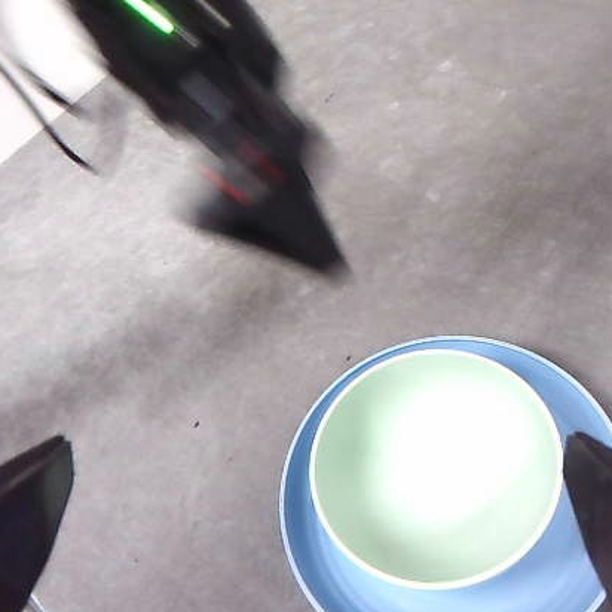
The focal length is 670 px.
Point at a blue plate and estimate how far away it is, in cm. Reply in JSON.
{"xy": [529, 608], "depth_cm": 35.3}
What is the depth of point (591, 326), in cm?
44.9
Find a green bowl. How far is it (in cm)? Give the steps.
Location: (435, 482)
Endpoints: (350, 556), (524, 382)
Span in pixels = sqrt((524 - 350)**2 + (556 - 382)**2) = 246 px
Physical span ~ 13.8 cm
Depth = focal length * physical span / span in pixels = 670 * 13.8 / 246 = 37.6 cm
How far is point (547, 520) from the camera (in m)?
0.348
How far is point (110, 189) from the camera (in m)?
0.709
